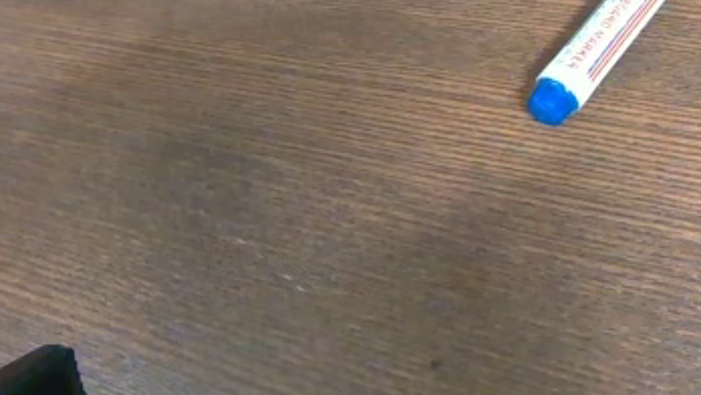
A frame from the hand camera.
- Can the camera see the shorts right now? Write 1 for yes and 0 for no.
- 0
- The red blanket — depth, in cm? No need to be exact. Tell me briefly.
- There isn't a red blanket in this view.
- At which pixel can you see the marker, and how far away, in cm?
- x=639, y=5, 19 cm
